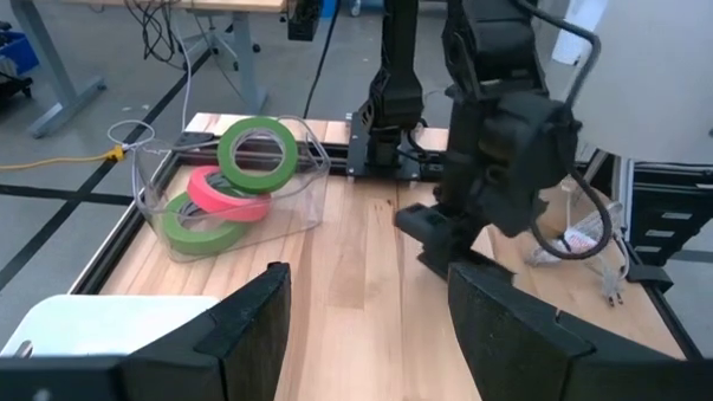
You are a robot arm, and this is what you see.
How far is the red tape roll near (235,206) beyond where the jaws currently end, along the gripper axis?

Still 40 cm.

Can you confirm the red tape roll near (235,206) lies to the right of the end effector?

nope

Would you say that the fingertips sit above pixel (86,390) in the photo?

Yep.

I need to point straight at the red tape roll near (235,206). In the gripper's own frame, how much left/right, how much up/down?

It's 15 cm left and 11 cm down.

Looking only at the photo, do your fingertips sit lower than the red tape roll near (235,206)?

Yep.

